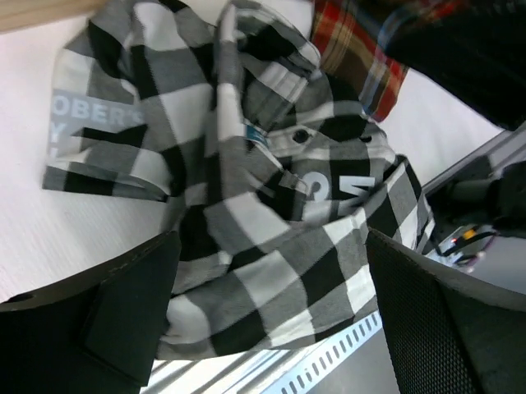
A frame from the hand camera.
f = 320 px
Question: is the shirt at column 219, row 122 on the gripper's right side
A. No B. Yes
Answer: A. No

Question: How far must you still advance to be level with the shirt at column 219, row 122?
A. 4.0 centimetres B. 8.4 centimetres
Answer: B. 8.4 centimetres

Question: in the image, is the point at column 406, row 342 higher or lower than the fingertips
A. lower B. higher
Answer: A. lower

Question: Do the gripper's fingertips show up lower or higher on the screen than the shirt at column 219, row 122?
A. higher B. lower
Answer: B. lower

